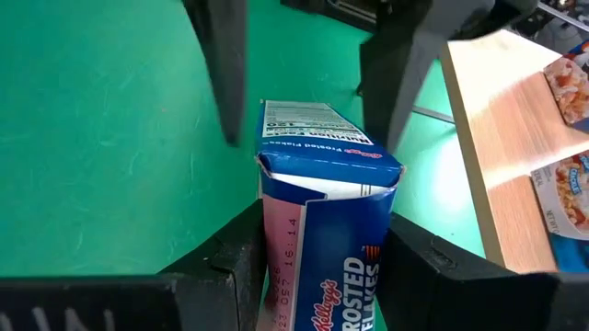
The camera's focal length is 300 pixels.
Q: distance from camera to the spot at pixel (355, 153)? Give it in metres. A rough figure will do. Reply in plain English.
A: I'd estimate 0.08 metres.
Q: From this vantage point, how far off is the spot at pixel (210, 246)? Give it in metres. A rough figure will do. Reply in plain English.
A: 0.07 metres or so.
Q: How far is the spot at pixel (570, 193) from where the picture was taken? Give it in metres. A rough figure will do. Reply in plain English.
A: About 0.19 metres from the camera.
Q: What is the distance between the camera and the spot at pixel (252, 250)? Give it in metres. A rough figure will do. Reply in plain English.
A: Close to 0.07 metres.
